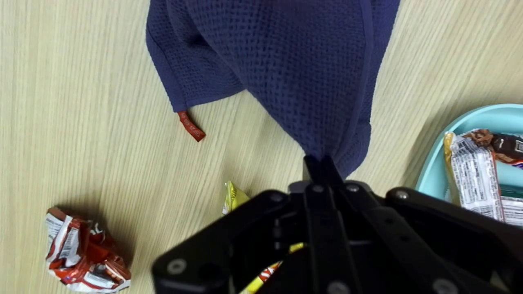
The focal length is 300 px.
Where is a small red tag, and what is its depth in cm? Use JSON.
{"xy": [191, 126], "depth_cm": 34.4}
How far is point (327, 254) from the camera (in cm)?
8.2
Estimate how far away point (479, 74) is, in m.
0.31
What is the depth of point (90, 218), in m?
0.41
